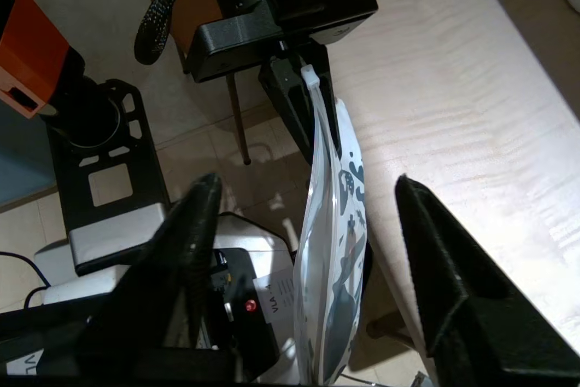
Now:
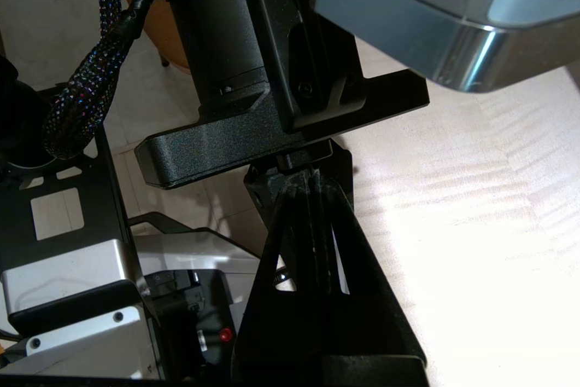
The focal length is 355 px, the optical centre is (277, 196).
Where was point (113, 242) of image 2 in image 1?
[158, 205]
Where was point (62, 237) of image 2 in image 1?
[115, 203]
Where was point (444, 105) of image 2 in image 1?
[421, 66]
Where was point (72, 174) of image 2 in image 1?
[122, 152]
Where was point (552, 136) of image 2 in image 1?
[509, 85]
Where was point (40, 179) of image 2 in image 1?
[96, 157]
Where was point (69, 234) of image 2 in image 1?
[121, 200]
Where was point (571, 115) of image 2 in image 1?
[524, 68]
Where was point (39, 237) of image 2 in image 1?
[96, 204]
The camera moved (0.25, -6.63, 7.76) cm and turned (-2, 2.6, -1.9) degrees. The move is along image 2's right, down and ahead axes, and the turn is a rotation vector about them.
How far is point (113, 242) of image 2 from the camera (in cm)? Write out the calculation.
In image 1: (158, 205)
Lens distortion: small
Corrected for the turn = (158, 205) rotated by (2, -2.6, 1.9) degrees = (140, 188)
Disparity in y = 188 - 242 = -54 px
Pixels from centre = 188 - 196 = -8 px
Depth = (focal length * move down - pixels from centre * move ahead) / disparity = (355 * (-6.63) - (-8) * 7.76) / (-54) = (-2353.65 - (-62.08)) / (-54) = -2291.57 / (-54) = 42.4 cm
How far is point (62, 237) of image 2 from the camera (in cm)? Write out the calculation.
In image 1: (115, 203)
Lens distortion: small
Corrected for the turn = (115, 203) rotated by (2, -2.6, 1.9) degrees = (95, 185)
Disparity in y = 185 - 237 = -52 px
Pixels from centre = 185 - 196 = -11 px
Depth = (focal length * move down - pixels from centre * move ahead) / disparity = (355 * (-6.63) - (-11) * 7.76) / (-52) = (-2353.65 - (-85.36)) / (-52) = -2268.29 / (-52) = 43.6 cm
